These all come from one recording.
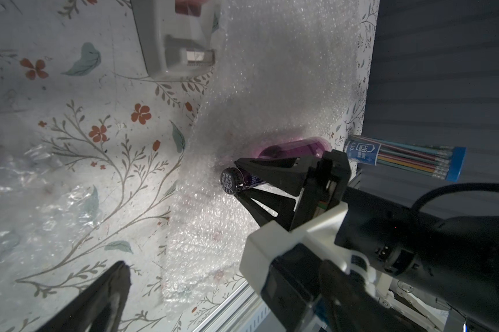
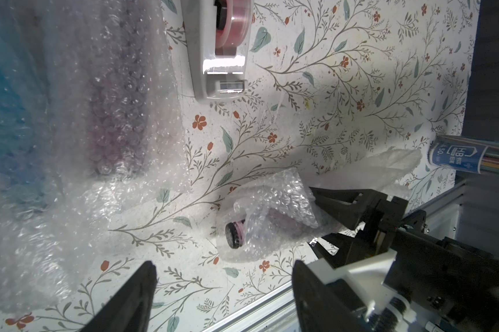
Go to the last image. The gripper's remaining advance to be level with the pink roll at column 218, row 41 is 0.14 m.
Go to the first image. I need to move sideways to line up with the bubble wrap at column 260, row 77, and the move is 0.05 m to the right.
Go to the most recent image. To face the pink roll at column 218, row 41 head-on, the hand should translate 0.00 m to the left and 0.10 m up.
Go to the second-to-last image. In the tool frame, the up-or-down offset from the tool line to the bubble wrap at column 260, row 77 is 0.06 m up.
